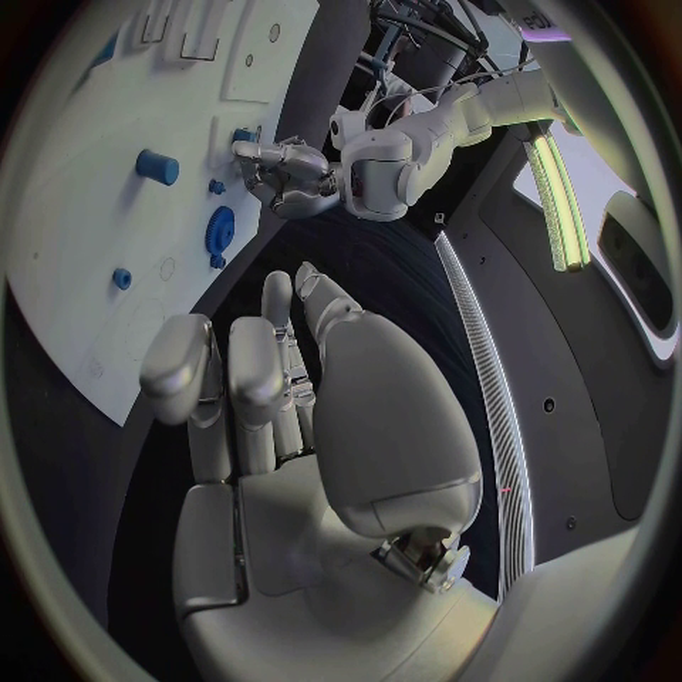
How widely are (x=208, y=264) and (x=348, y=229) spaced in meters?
1.470

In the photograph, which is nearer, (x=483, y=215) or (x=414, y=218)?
(x=483, y=215)

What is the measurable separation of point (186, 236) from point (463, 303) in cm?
236.1

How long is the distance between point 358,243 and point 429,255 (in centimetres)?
138.0

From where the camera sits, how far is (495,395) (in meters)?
1.226

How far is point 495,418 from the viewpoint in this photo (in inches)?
45.50

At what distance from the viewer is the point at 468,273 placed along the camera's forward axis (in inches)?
77.15

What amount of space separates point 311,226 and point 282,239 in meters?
0.312

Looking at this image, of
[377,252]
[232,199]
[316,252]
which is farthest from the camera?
[377,252]

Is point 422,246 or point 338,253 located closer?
point 338,253

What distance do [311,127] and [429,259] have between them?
2247mm

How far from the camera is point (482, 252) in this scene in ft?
5.881

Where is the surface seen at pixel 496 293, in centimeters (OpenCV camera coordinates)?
(160.5, -37.9, 149.2)

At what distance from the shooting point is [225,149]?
162mm

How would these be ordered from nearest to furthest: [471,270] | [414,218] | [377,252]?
[377,252], [471,270], [414,218]

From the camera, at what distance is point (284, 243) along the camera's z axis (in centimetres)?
108.3

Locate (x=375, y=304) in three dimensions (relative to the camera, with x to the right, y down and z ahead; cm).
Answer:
(25.8, -18.5, 120.9)

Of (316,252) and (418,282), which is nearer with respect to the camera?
(316,252)

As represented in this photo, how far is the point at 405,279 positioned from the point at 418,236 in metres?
1.274

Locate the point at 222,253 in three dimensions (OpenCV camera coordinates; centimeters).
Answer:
(-19.5, -12.0, 28.4)

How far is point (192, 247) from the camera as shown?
0.650ft

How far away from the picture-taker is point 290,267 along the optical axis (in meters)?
1.001

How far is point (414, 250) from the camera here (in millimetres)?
2049
